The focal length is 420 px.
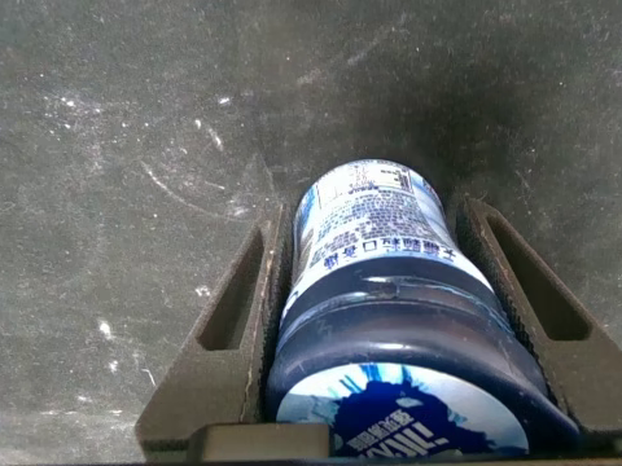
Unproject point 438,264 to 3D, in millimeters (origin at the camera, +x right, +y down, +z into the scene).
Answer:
(24, 6, 78)

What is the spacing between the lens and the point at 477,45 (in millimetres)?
111

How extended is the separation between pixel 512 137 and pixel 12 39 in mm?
140

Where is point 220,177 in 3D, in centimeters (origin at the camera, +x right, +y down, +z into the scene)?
(-2.7, -1.7, 13.0)

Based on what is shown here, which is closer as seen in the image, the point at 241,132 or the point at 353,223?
the point at 353,223

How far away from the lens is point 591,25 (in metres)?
0.108

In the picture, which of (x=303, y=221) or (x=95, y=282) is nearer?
(x=303, y=221)

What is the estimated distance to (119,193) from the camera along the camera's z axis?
0.133 m

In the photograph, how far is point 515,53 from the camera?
0.369 ft

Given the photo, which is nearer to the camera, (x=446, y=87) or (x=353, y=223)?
(x=353, y=223)

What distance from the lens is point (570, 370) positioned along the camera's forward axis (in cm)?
6.9

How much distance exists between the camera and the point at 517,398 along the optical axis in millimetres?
62

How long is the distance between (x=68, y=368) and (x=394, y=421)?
15.2cm

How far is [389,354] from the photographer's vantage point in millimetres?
62

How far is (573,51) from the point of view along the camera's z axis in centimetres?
11.2

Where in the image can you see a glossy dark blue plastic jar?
[388, 317]

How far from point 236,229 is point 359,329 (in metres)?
0.082

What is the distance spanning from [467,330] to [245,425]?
0.037 metres
